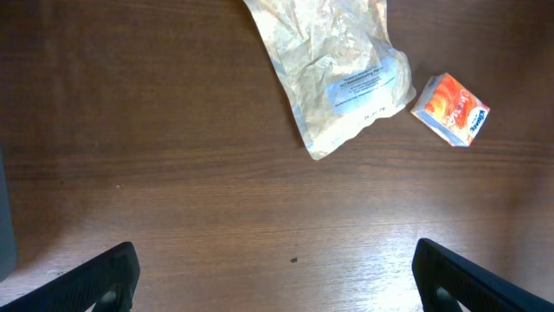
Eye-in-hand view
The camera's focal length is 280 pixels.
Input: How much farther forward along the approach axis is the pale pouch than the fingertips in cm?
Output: about 22.3 centimeters
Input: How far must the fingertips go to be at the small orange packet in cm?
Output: about 29.7 centimeters
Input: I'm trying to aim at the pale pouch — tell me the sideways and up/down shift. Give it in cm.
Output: right 6.6 centimeters and up 2.5 centimeters
